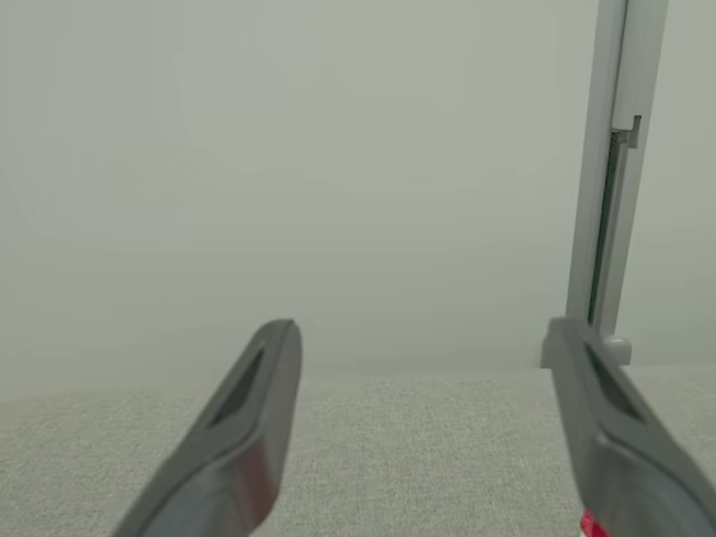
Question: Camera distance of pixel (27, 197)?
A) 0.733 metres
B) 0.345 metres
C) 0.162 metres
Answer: A

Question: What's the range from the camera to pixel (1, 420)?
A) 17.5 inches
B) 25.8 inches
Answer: A

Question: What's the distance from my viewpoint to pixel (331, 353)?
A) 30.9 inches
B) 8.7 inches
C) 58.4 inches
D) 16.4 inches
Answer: A

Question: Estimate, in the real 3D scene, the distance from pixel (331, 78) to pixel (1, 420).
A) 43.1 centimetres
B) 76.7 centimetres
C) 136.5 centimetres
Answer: A

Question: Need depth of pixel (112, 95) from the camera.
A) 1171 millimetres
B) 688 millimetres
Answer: B

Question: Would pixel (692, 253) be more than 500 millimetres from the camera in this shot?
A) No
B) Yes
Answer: B

